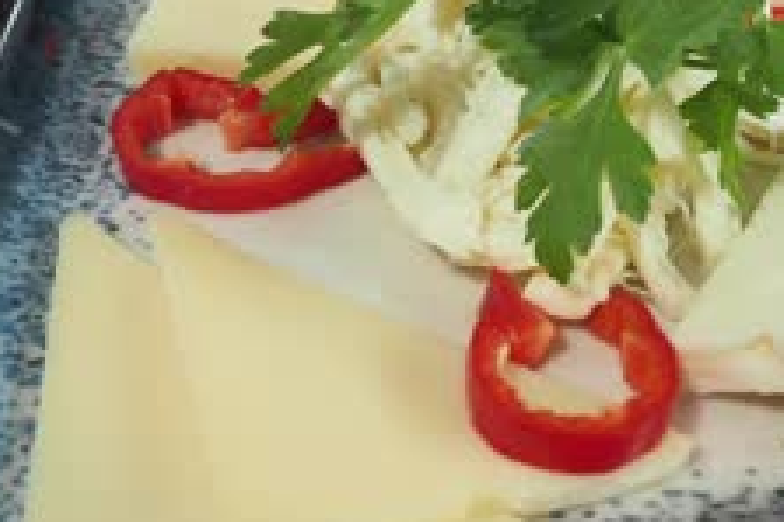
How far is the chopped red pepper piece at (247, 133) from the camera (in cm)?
41.8
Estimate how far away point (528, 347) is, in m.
0.349
